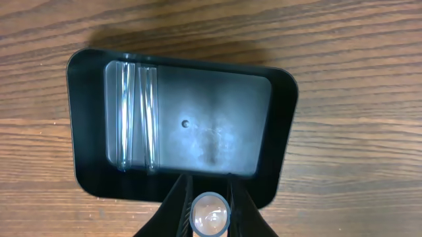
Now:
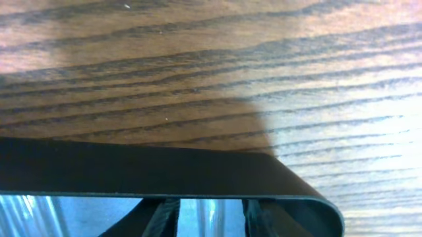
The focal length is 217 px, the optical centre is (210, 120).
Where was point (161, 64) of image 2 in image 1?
[214, 24]
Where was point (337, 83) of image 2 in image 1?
[306, 31]
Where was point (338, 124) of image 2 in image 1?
[310, 56]
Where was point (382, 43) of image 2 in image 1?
[328, 8]
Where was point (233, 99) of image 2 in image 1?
[249, 41]
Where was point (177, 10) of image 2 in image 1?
out of view
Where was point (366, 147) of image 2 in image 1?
[331, 71]
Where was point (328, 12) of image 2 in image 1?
out of view
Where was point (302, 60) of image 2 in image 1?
[285, 19]
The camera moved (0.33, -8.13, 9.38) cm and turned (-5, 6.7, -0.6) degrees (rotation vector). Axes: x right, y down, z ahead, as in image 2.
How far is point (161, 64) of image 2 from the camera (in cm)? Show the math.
In image 1: (214, 24)
Lens distortion: small
With the camera's turn undone = (214, 24) rotated by (5, -6.7, 0.6) degrees = (189, 0)
Disparity in y = 0 - 64 = -64 px
Pixels from centre = 0 - 120 = -120 px
Depth = (focal length · move down - pixels from centre · move ahead) / disparity = (217 · (-8.13) - (-120) · 9.38) / (-64) = (-1764.21 - (-1125.6)) / (-64) = -638.61 / (-64) = 10.0 cm
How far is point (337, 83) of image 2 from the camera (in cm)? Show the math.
In image 1: (306, 31)
Lens distortion: small
With the camera's turn undone = (306, 31) rotated by (5, -6.7, 0.6) degrees = (281, 13)
Disparity in y = 13 - 83 = -70 px
Pixels from centre = 13 - 120 = -107 px
Depth = (focal length · move down - pixels from centre · move ahead) / disparity = (217 · (-8.13) - (-107) · 9.38) / (-70) = (-1764.21 - (-1003.66)) / (-70) = -760.55 / (-70) = 10.9 cm
